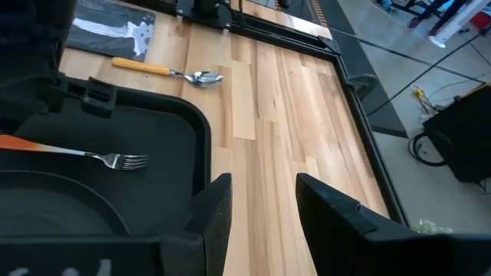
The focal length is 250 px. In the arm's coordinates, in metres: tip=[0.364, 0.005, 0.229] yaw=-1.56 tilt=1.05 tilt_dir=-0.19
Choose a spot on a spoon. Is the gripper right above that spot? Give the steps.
Spoon: pixel (170, 72)
Where the gripper would land: (184, 275)
Error right in the image: about -0.075 m
Error up in the image: about 0.334 m
Image right, in the arm's axes = (cos(yaw), sin(yaw)) = (cos(-1.56), sin(-1.56)) = (0.011, -1.000)
Image up, in the arm's axes = (-sin(yaw), cos(yaw)) = (1.000, 0.011)
Move = error right * image right + error up * image up = -0.075 * (0.011, -1.000) + 0.334 * (1.000, 0.011) = (0.333, 0.079) m
New position = tip + move = (0.364, 0.005) + (0.333, 0.079) = (0.697, 0.084) m
Length of the move = sqrt(0.333^2 + 0.079^2) = 0.342 m
Lined up (within 0.02 m)? 0.342 >= 0.02, so no
